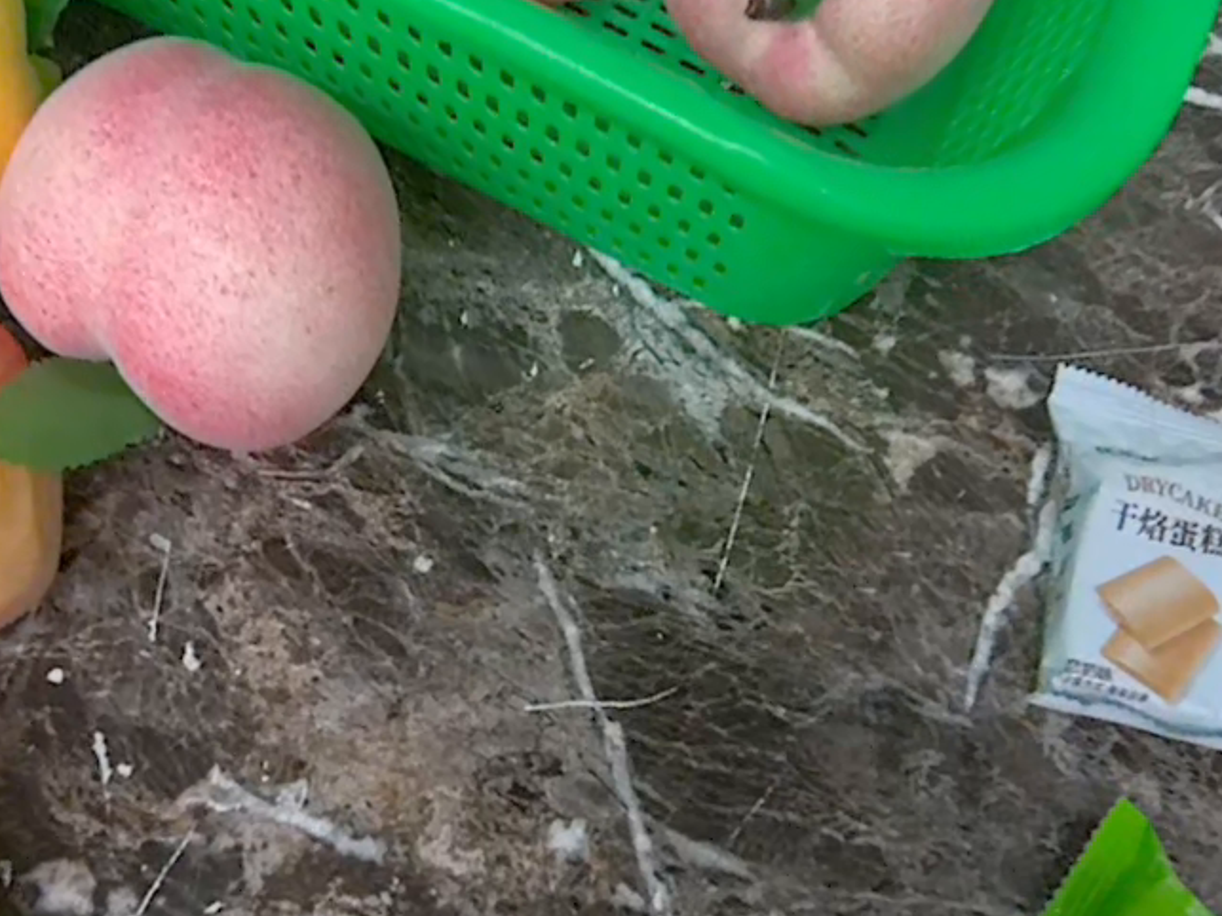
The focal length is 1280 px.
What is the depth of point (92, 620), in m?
0.292
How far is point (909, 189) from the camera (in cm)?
22.8
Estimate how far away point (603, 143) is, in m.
0.268
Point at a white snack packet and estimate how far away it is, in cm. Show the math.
Position in the image: (1154, 472)
Edges: (1151, 731), (1167, 404)
Apparent size = √((1167 - 1151)² + (731 - 404)²) = 327 px
Actual size ≈ 8.3 cm
Depth = focal length × actual size / apparent size = 1280 × 8.3 / 327 = 32.5 cm
